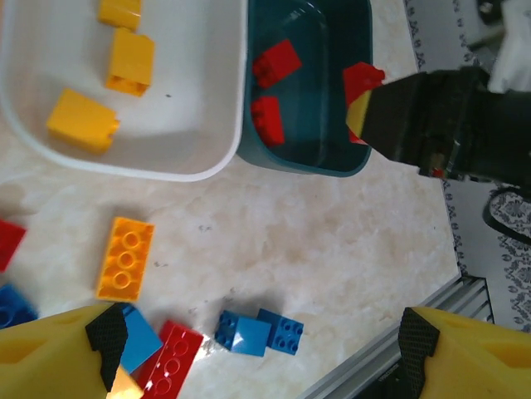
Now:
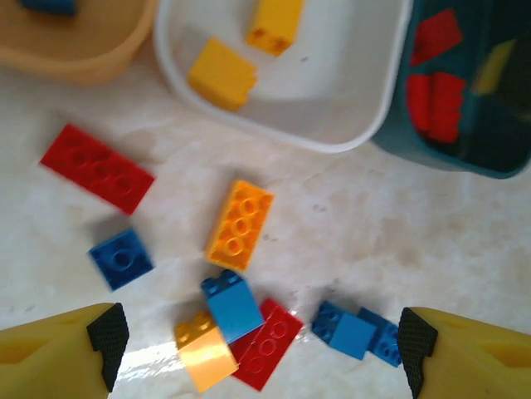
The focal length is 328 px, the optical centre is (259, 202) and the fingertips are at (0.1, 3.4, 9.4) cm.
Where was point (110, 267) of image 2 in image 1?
out of view
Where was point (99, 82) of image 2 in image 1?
out of view
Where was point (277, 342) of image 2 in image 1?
[180, 359]
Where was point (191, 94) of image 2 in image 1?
[46, 149]
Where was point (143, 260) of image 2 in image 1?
[25, 312]
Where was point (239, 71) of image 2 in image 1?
[99, 117]
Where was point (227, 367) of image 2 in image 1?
[132, 396]
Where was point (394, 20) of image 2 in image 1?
[237, 58]
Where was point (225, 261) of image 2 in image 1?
[115, 295]
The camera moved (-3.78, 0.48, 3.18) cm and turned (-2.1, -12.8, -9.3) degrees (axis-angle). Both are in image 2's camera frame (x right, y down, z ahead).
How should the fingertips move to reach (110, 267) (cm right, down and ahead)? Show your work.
In image 1: out of view, so can't triangulate
Depth ≈ 21.7 cm
Right of the camera = (x - centre x) * depth / focal length = (110 - 259) * 21.7 / 328 = -9.9 cm
Down from the camera = (y - centre y) * depth / focal length = (267 - 202) * 21.7 / 328 = 4.3 cm
From the fingertips = (right, down, depth) - fingertips = (-9.9, 4.3, 21.7) - (0.1, 3.4, 9.4) = (-10.0, 0.9, 12.3) cm
Would closing now pinch that exact spot? no
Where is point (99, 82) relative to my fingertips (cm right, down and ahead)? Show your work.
In image 1: out of view, so can't triangulate
Depth ≈ 22.3 cm
Right of the camera = (x - centre x) * depth / focal length = (99 - 259) * 22.3 / 328 = -10.9 cm
Down from the camera = (y - centre y) * depth / focal length = (82 - 202) * 22.3 / 328 = -8.2 cm
From the fingertips = (right, down, depth) - fingertips = (-10.9, -8.2, 22.3) - (0.1, 3.4, 9.4) = (-11.0, -11.6, 12.9) cm
Would closing now pinch that exact spot? no
